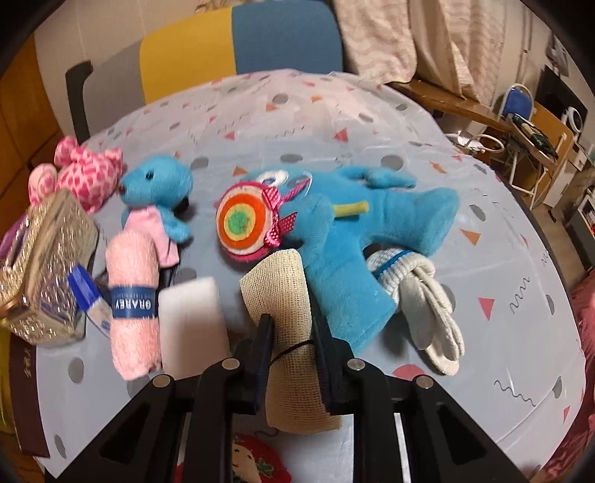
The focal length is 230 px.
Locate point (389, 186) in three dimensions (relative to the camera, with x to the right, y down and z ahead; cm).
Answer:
(7.4, -5.6, 15.8)

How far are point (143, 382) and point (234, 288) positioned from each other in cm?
12.4

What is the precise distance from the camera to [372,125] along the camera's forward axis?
1.044 ft

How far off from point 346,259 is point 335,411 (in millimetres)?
107

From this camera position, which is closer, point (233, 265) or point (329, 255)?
point (329, 255)

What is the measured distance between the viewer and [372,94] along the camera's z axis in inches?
17.53

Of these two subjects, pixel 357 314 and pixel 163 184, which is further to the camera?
pixel 163 184

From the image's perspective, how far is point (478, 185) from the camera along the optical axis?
264 mm

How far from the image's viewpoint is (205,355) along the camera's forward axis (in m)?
0.146

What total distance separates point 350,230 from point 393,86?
76.6cm

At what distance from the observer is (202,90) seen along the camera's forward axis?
505 millimetres

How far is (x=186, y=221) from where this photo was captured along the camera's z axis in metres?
0.244

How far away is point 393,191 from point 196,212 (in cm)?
21.3

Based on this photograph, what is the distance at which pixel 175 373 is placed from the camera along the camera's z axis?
0.455 feet

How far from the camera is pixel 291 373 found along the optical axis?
0.330 ft

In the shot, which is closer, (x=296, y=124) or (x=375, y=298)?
(x=375, y=298)

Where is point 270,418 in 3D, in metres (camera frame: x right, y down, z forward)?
(-0.011, 0.083, 0.098)

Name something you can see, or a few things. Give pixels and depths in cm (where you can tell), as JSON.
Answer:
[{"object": "white sponge block", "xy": [193, 316], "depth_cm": 16.4}, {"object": "small blue bear", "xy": [156, 186], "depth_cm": 17.4}, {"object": "striped lollipop", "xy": [241, 220], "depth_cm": 16.3}, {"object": "rolled pink towel", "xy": [132, 297], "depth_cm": 14.4}, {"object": "table", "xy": [483, 372]}, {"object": "pink spotted plush", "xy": [89, 171]}]
